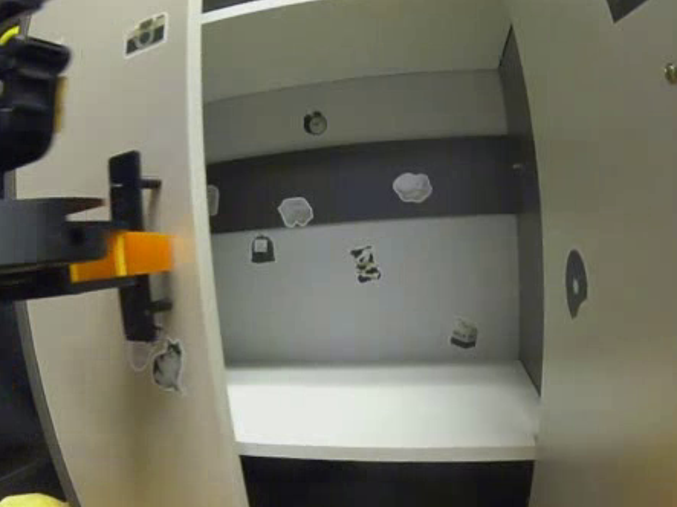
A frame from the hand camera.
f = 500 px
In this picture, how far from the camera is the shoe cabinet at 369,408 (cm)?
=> 50 cm.
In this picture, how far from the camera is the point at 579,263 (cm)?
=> 27 cm.
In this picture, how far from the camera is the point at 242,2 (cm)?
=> 65 cm.
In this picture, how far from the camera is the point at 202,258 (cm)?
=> 32 cm.
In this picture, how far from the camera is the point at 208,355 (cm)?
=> 32 cm.
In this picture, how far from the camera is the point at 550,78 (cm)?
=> 28 cm.
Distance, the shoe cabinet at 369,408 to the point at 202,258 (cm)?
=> 29 cm.
